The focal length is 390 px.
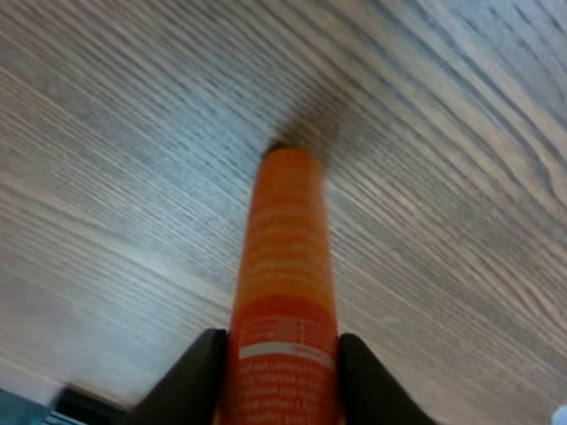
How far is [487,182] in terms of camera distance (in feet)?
0.479

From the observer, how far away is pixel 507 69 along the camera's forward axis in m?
0.120

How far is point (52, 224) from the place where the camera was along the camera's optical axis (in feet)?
0.632

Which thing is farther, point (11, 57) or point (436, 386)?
point (436, 386)

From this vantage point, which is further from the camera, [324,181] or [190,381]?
[324,181]

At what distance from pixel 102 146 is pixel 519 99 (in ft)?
0.515

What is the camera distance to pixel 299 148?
0.147 m

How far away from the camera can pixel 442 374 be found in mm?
231

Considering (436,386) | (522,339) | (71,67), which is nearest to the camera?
(71,67)

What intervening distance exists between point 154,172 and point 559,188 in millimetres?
160

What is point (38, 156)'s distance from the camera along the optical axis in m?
0.167

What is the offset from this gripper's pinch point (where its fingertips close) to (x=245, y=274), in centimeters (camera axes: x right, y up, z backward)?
(-0.8, 1.8, -0.7)

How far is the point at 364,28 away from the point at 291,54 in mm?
24

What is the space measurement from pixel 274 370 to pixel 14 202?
17.6 centimetres

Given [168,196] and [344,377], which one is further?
[168,196]

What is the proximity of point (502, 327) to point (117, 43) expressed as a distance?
217 mm

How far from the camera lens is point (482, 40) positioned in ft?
0.382

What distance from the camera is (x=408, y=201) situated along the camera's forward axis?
15.6cm

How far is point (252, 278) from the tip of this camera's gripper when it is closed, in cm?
1.9

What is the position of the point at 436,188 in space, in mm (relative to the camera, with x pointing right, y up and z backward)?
(60, 9, -151)

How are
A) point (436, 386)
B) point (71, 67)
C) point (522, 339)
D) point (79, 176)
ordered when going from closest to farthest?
point (71, 67), point (79, 176), point (522, 339), point (436, 386)

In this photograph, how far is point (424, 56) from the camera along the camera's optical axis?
4.77 inches

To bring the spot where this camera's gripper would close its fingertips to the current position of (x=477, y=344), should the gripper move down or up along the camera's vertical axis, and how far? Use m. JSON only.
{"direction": "down", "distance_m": 0.037}

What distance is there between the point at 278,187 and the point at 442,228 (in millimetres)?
79

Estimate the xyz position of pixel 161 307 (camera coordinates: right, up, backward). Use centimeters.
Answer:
(-7.2, -5.6, -22.5)

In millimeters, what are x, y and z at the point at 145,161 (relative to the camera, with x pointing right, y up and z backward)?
(-58, 22, -161)

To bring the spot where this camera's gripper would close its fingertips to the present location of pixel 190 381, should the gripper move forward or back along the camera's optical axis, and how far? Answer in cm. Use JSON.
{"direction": "back", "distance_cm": 2.9}
